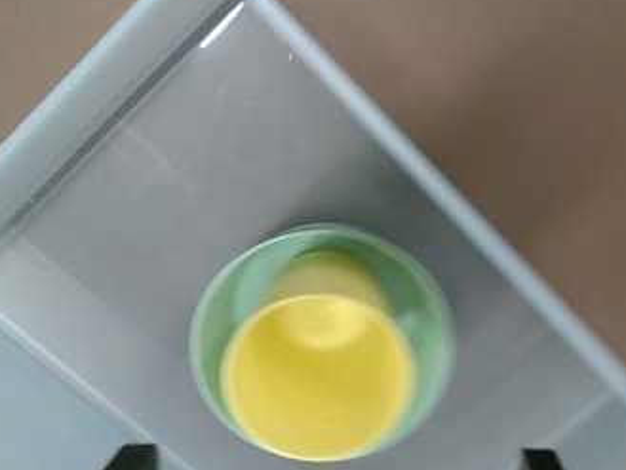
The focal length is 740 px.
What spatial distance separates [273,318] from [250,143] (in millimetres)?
85

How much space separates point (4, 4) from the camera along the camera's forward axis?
34.7cm

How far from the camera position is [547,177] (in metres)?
0.361

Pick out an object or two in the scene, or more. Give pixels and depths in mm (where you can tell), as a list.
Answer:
- cup [322, 381]: 343 mm
- bowl [430, 322]

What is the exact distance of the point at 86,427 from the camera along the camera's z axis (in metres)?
0.399

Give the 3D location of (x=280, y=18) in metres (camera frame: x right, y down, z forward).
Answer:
(-0.011, -0.074, 0.251)

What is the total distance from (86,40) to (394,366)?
0.206 metres

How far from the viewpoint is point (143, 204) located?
374 mm

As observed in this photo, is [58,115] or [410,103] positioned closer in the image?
[58,115]

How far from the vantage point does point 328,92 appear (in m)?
0.350

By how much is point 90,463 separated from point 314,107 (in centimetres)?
21.0

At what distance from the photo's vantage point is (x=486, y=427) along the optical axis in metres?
0.410

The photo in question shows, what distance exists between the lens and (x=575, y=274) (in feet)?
1.240

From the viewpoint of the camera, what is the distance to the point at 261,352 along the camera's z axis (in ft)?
1.117

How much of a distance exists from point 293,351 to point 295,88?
0.124 m

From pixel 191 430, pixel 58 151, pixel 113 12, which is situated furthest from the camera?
pixel 191 430

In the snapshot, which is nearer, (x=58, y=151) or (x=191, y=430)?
(x=58, y=151)

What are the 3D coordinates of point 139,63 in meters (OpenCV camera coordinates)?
(-0.070, -0.071, 0.307)
